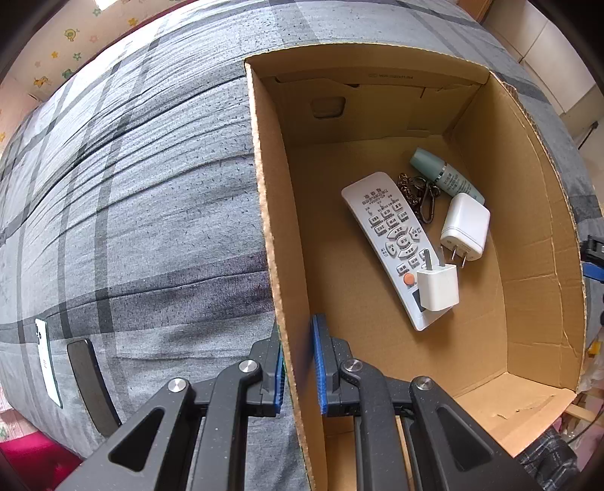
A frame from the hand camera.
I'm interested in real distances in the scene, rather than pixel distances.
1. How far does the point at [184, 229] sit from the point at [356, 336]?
7.5 in
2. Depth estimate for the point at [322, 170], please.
8.2 in
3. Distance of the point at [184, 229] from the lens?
8.3 in
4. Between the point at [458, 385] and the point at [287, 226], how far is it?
8.8 in
